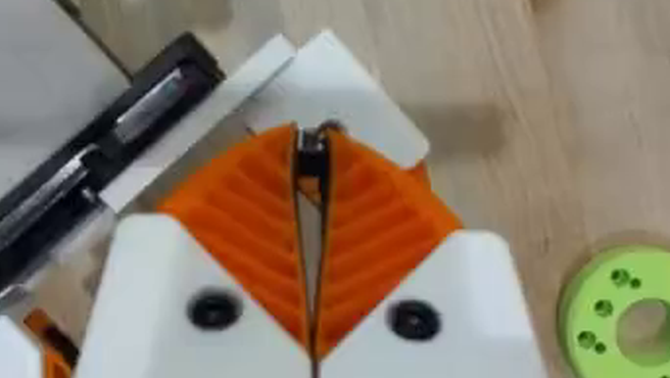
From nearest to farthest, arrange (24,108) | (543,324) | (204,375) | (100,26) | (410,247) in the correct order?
(204,375) → (410,247) → (24,108) → (100,26) → (543,324)

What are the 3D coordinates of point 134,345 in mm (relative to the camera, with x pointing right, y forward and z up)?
(-33, 119, -26)

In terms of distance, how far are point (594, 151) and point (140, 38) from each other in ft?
0.87

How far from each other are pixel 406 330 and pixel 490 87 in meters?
0.30

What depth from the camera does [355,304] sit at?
0.13m

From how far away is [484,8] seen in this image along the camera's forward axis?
400 millimetres

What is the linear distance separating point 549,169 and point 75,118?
0.960ft

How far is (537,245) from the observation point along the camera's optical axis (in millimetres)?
418

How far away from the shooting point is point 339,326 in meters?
0.13

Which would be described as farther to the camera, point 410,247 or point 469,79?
point 469,79

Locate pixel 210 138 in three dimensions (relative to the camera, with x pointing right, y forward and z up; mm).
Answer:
(-39, 221, 16)

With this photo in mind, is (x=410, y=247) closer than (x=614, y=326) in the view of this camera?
Yes

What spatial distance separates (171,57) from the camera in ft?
0.65

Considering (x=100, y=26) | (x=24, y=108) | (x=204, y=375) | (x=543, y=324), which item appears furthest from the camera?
(x=543, y=324)

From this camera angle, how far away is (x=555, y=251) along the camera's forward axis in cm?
41.9

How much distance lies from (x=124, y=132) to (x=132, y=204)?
0.03 metres

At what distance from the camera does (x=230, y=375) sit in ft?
0.37

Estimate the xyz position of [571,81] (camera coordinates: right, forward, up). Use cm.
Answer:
(13.3, 40.8, 6.1)

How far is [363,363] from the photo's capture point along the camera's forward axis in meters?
0.12

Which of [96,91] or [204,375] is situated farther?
[96,91]

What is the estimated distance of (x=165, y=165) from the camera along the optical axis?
0.674ft

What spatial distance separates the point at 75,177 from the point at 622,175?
32.0 cm
